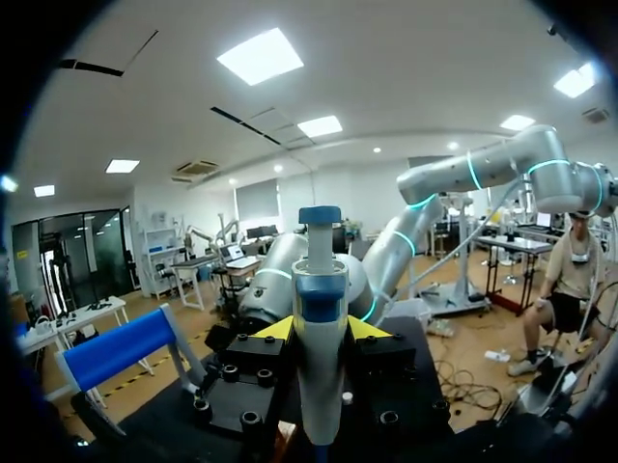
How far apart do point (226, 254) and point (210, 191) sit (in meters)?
4.24

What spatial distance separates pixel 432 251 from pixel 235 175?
504.3 cm

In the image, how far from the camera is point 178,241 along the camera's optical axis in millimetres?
4209

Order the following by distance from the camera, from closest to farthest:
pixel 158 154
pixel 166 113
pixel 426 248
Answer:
1. pixel 166 113
2. pixel 158 154
3. pixel 426 248

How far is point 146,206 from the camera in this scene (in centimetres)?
343.4

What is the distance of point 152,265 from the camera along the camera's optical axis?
3348 millimetres

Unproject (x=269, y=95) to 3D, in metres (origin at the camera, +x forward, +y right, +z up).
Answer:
(1.854, -0.560, 1.655)

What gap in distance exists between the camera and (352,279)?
297 millimetres

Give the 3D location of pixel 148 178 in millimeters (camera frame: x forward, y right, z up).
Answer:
(3160, -3735, 1367)

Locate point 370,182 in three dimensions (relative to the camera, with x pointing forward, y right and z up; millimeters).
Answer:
(5059, 1326, 1519)

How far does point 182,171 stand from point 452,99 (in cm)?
495.6

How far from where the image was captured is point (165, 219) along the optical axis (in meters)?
3.69

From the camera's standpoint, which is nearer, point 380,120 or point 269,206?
point 380,120

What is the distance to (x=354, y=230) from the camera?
4.27 metres

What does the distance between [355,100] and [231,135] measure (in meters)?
1.90

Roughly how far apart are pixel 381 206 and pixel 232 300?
13.687 ft

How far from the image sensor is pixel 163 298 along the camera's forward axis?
10.639 ft

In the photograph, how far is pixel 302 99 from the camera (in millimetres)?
2061

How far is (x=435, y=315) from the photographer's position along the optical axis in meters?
1.80

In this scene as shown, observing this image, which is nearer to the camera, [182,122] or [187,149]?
[182,122]

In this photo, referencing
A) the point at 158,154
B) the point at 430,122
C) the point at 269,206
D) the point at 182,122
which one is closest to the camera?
the point at 182,122

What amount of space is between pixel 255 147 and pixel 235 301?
2695 millimetres

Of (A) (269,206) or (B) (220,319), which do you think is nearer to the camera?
(B) (220,319)
